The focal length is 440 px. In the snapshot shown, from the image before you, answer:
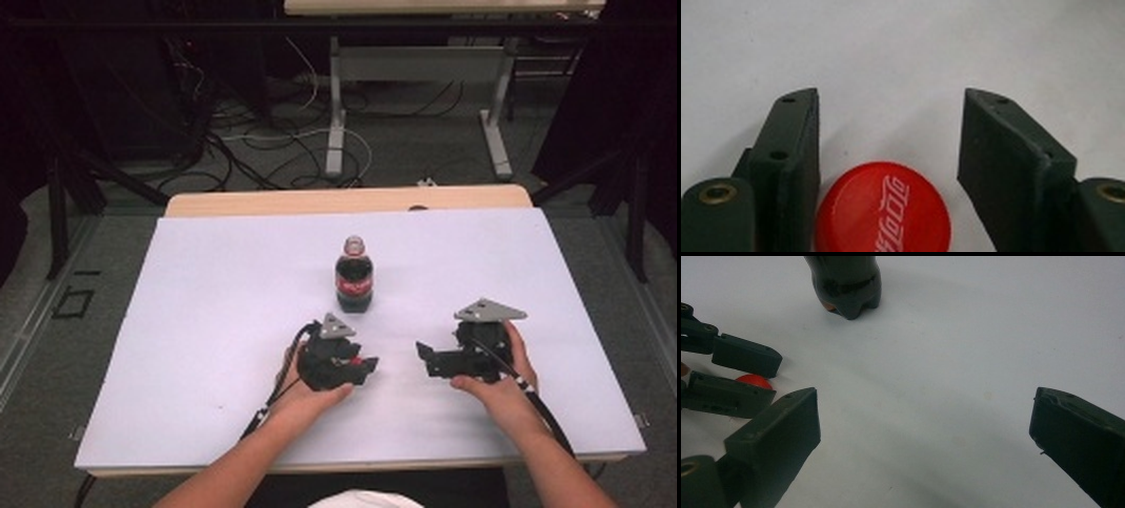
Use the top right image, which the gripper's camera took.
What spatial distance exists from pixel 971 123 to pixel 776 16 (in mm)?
69

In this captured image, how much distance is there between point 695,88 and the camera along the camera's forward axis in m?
0.11

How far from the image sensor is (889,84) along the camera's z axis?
0.13 metres

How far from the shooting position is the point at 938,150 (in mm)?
121

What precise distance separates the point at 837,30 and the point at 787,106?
4.9 cm

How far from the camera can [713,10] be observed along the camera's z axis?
0.12m

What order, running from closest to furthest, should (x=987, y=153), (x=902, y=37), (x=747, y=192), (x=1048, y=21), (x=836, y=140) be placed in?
(x=747, y=192) → (x=987, y=153) → (x=836, y=140) → (x=902, y=37) → (x=1048, y=21)

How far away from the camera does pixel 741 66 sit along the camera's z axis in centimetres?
11.7

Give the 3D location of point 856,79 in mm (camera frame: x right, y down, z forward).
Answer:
(-14, -14, 125)

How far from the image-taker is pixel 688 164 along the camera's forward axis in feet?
0.33

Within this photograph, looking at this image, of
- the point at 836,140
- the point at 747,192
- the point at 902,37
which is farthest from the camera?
the point at 902,37

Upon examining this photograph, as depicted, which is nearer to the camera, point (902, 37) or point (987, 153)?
point (987, 153)

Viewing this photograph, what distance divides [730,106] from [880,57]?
4.6cm

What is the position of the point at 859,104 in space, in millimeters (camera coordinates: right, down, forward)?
(-12, -6, 121)

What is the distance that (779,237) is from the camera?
72 millimetres

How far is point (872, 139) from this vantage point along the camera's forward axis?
0.12 meters

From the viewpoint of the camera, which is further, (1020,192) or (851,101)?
(851,101)

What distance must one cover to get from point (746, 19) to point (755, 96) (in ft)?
0.09

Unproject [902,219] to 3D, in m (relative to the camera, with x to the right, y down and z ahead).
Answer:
(0.000, 0.020, 0.096)

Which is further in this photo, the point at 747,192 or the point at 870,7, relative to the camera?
the point at 870,7

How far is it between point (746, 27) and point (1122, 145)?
11.9cm

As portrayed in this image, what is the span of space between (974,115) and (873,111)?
3.4cm

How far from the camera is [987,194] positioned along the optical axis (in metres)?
0.09
